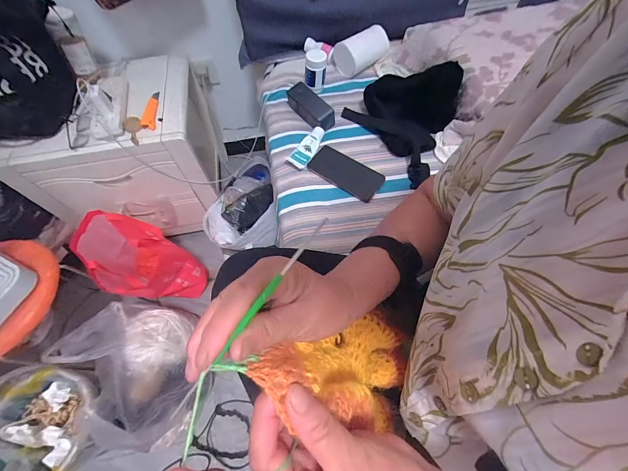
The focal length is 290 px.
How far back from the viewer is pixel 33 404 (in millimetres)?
760

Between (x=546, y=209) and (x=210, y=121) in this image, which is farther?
(x=210, y=121)

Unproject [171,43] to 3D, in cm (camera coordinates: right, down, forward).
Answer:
(-51.4, -69.0, 103.7)

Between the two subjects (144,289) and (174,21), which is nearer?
(144,289)

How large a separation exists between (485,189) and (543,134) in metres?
0.046

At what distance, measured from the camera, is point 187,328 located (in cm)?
92.6

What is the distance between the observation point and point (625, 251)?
0.492ft

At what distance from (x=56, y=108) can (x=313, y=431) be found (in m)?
1.093

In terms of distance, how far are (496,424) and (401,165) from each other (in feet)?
1.843

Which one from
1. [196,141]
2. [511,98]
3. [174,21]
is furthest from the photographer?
[196,141]

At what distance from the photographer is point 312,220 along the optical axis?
1.948 feet

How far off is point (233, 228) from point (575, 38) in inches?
34.25

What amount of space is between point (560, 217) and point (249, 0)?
0.973 metres

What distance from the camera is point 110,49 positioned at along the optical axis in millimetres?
1069

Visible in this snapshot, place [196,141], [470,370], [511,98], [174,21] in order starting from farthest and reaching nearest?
1. [196,141]
2. [174,21]
3. [511,98]
4. [470,370]

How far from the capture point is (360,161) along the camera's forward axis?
661mm

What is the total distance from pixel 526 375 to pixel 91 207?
1195 mm

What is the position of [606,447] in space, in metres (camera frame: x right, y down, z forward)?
(0.142, 0.103, 0.140)

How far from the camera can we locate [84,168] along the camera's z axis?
847 mm

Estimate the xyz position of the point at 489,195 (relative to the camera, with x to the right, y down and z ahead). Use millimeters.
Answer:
(129, -29, 211)

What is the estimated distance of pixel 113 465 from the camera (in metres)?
0.855

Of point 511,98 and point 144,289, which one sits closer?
point 511,98

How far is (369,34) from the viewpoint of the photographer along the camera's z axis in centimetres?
81.2
